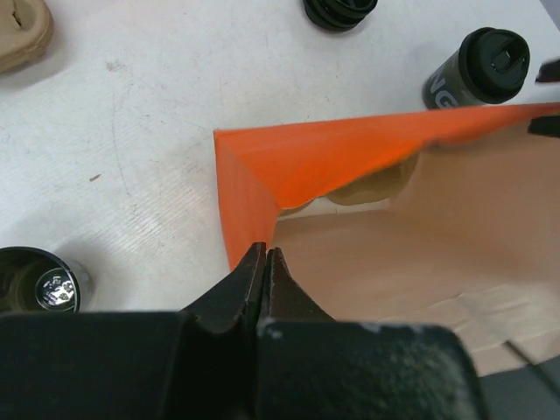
the surface at column 457, row 41 observed depth: 20 inches
the surface at column 80, row 156 observed depth: 15 inches
the surface at column 68, row 99 observed depth: 15 inches
the surface at column 464, row 86 observed depth: 16 inches
the surface at column 39, row 269 observed depth: 13 inches
the surface at column 200, row 370 distance from the surface at column 464, row 86: 18 inches
the surface at column 313, row 340 to the surface at column 68, row 99 dist: 17 inches
distance between the surface at column 80, row 156 and the surface at column 39, row 269: 5 inches
